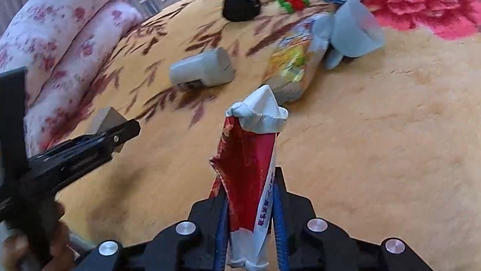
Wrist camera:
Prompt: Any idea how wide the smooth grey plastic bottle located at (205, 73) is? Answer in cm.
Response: approx. 4.5 cm

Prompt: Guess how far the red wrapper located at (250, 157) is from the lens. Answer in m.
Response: approx. 0.104 m

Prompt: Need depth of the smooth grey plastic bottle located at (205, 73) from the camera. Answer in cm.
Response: approx. 31.9 cm

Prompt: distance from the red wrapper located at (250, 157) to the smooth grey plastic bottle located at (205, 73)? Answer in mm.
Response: approx. 235 mm

